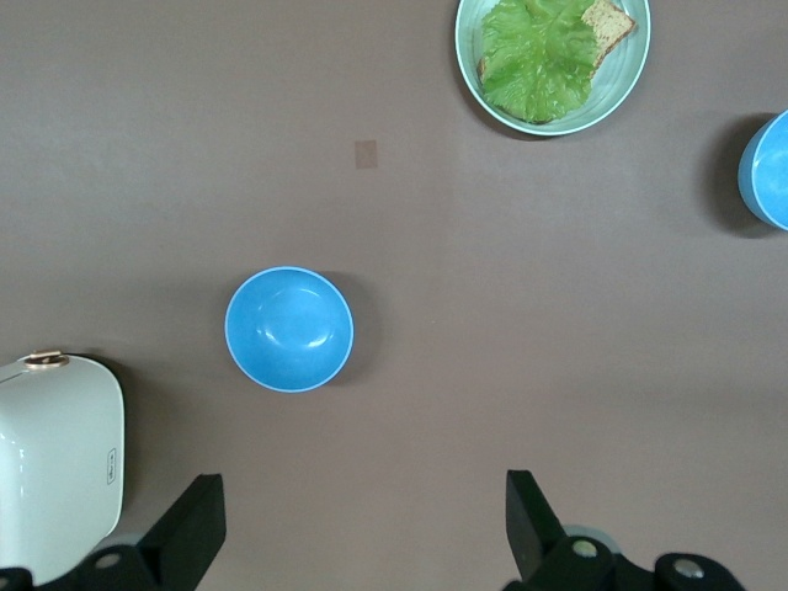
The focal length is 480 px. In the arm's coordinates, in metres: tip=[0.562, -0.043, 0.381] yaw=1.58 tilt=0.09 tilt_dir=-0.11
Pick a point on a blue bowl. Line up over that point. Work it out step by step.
Blue bowl: at (288, 323)
Spot straight below the gripper: (392, 295)
Offset right in the picture ≈ -0.119 m
Offset up in the picture ≈ -0.028 m
Picture right, in the arm's axes = (cos(yaw), sin(yaw)) = (cos(1.58), sin(1.58)) = (-0.009, 1.000)
Picture up, in the arm's axes = (-sin(yaw), cos(yaw)) = (-1.000, -0.009)
Move = offset right * picture right + offset up * picture up = -0.119 * (-0.009, 1.000) + (-0.028) * (-1.000, -0.009) = (0.029, -0.119) m
New position = tip + move = (0.562, -0.043) + (0.029, -0.119) = (0.591, -0.162) m
Distance to move = sqrt(0.029^2 + (-0.119)^2) = 0.122 m
Already lined up (within 0.02 m)? 0.122 >= 0.02, so no
